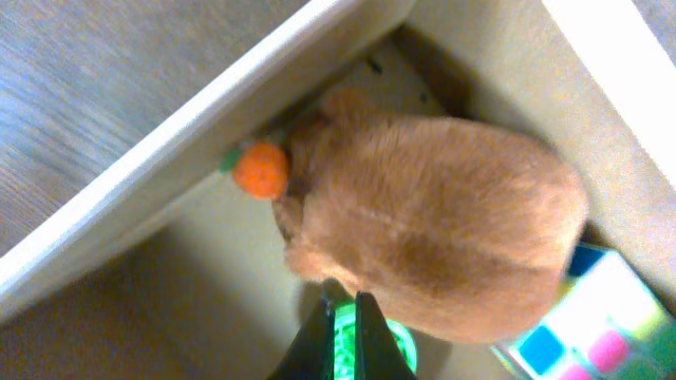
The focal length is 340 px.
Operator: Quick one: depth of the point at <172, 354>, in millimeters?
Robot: 168
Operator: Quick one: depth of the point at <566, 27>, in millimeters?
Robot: 92
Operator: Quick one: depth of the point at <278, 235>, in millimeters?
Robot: 172
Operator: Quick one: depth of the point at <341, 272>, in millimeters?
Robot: 120
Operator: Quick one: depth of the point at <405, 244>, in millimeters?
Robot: 112
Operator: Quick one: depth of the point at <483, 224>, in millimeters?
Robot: 108
